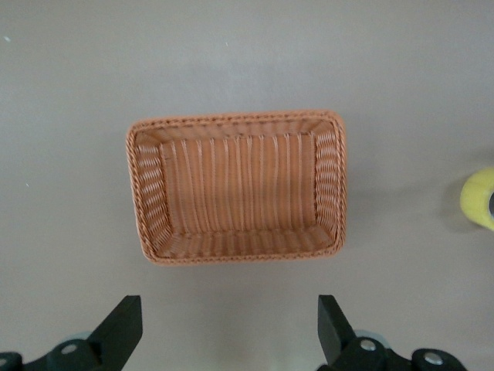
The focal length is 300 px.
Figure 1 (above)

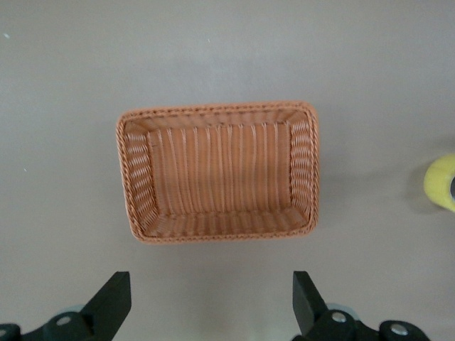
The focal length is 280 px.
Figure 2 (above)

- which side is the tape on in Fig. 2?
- Right
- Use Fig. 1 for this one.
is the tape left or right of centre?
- Right
